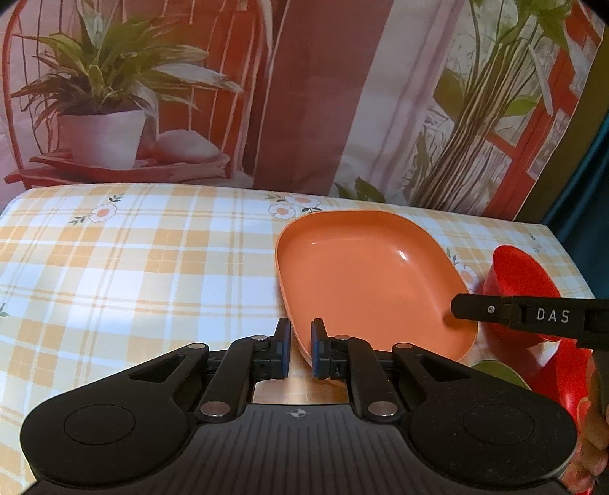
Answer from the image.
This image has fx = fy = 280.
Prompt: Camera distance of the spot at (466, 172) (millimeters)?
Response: approximately 363mm

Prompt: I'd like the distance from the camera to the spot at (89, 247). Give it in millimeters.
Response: approximately 196mm

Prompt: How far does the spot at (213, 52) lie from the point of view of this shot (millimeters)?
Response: approximately 232mm

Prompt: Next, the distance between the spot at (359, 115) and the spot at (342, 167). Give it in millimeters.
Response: approximately 78mm

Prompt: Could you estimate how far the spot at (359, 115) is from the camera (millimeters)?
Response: approximately 308mm

